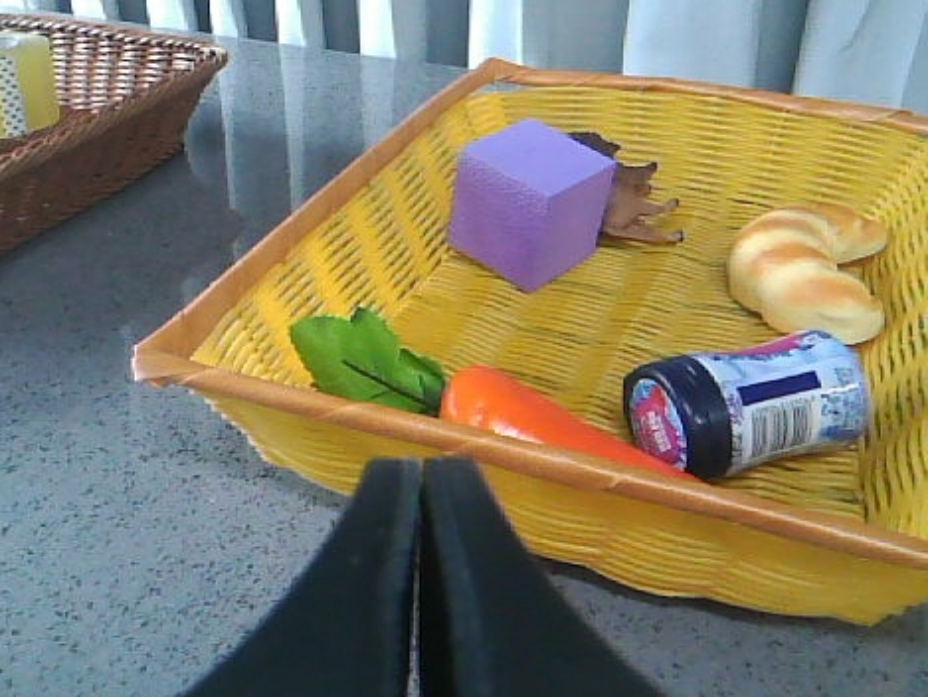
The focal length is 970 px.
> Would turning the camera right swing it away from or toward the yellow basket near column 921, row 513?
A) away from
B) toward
B)
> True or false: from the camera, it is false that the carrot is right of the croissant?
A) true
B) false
A)
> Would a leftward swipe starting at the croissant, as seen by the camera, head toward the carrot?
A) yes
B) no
A)
